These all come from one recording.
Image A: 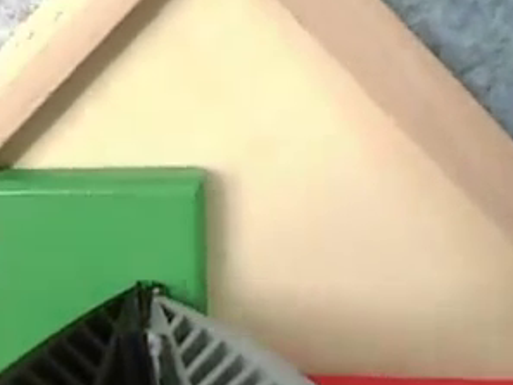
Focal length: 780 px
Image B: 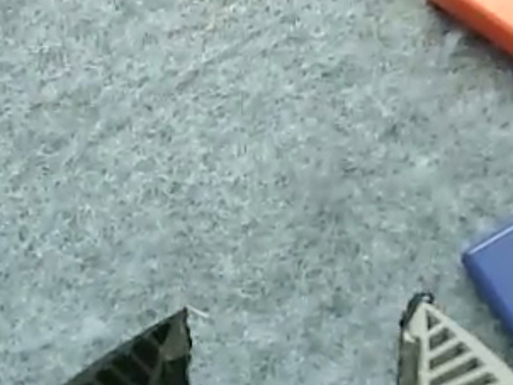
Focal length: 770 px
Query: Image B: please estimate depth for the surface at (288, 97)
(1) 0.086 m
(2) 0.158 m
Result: 2
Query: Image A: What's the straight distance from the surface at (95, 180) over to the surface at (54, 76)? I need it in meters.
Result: 0.017 m
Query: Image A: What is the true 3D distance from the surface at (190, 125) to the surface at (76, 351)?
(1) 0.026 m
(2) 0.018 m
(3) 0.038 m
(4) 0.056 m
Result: 3
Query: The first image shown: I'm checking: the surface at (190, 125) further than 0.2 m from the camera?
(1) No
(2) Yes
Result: 1
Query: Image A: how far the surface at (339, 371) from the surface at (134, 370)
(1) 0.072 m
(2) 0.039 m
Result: 2
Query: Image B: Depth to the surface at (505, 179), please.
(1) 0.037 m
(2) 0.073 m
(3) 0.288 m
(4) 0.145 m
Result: 4
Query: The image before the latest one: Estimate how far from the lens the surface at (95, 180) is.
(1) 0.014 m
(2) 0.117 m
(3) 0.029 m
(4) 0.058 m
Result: 2
